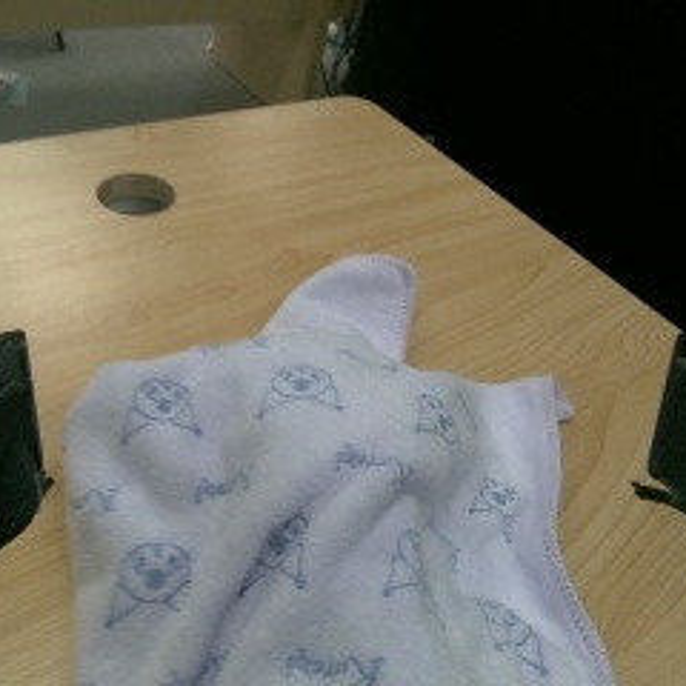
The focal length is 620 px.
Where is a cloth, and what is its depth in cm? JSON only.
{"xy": [312, 484], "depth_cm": 18.9}
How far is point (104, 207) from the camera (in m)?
0.383
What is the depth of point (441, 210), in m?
0.442
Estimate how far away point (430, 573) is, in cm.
19.2
